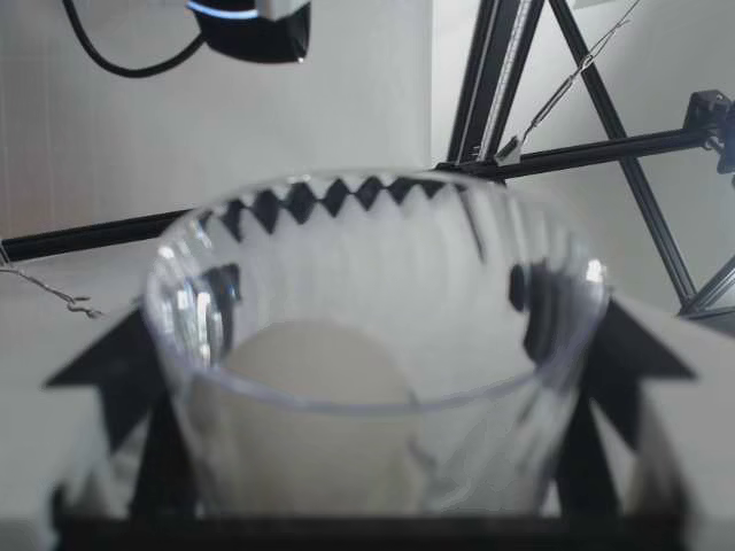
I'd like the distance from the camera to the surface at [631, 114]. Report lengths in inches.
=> Maybe 56.1 in.
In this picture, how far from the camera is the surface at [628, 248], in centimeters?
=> About 135.0 cm.
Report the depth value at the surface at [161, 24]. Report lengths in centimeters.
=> Looks like 80.9 cm.
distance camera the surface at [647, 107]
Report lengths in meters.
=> I'd estimate 1.425 m.
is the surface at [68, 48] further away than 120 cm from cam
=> No
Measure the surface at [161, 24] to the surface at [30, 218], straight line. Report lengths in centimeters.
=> The distance is about 28.5 cm.
